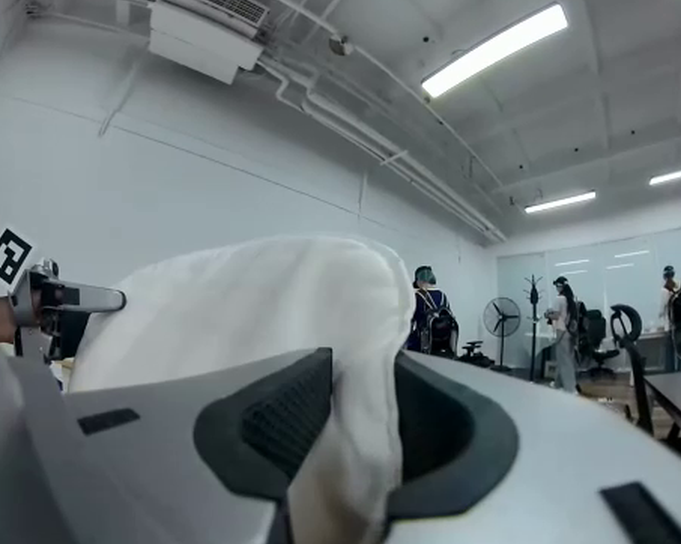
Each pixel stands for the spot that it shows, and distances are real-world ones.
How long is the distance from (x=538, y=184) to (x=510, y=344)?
3.20 meters

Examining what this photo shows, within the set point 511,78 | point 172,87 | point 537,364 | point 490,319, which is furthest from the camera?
point 490,319

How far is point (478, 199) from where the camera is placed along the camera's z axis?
3.88 m

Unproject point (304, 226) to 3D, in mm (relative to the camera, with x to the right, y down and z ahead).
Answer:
(-358, -445, 2193)

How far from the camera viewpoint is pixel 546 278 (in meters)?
3.50

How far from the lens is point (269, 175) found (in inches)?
78.82

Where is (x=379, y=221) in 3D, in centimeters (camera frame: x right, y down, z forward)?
(49.4, -63.2, 279.4)

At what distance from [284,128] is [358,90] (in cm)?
87.7

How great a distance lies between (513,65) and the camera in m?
1.51

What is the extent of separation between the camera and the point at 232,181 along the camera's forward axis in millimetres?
1801

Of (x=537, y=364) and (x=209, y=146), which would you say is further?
(x=537, y=364)

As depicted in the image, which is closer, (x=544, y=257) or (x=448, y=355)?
(x=448, y=355)

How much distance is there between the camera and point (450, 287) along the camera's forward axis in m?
3.62

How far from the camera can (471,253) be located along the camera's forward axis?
4.28 m

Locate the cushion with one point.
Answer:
[247, 305]

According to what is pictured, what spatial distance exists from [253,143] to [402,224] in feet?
7.01

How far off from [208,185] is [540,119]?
4.21 metres

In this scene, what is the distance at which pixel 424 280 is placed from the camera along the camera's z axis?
213.1 centimetres
